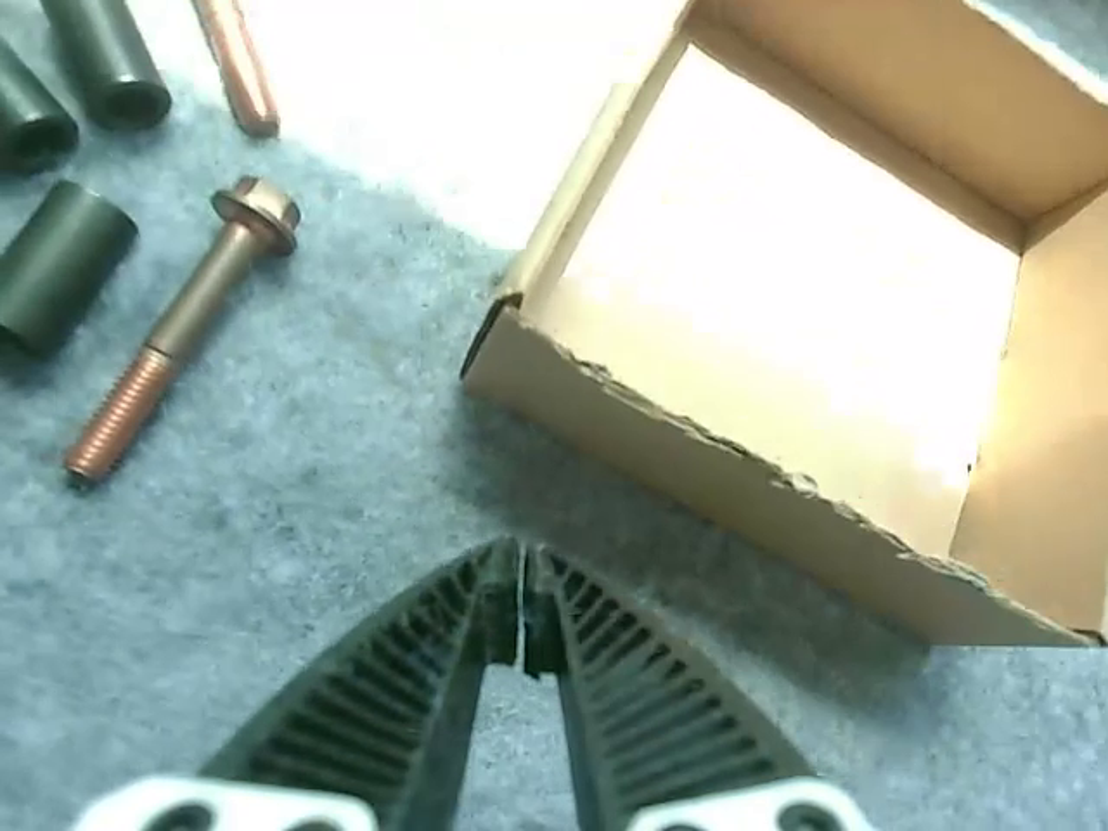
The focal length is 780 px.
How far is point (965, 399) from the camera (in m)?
0.238
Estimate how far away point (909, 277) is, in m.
0.244
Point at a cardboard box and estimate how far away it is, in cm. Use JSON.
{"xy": [805, 289], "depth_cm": 23.0}
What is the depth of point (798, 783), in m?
0.076
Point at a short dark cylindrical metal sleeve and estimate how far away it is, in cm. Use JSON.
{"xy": [75, 241], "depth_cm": 16.0}
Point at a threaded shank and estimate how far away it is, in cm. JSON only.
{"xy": [135, 393], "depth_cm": 16.2}
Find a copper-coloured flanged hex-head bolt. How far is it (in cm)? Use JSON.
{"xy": [260, 215], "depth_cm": 17.3}
